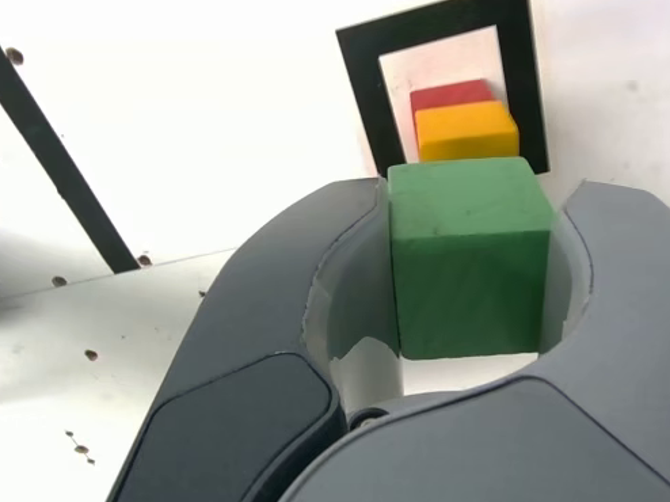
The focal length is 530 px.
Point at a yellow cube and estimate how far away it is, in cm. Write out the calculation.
Pixel: (467, 130)
Opposite edges: (417, 134), (517, 127)
Apparent size = √((517 - 417)² + (134 - 127)²) = 100 px
True size ≈ 4.1 cm
Depth = focal length × true size / apparent size = 530 × 4.1 / 100 = 21.7 cm
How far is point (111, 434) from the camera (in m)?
0.436
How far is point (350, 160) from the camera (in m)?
0.306
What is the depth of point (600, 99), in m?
0.286
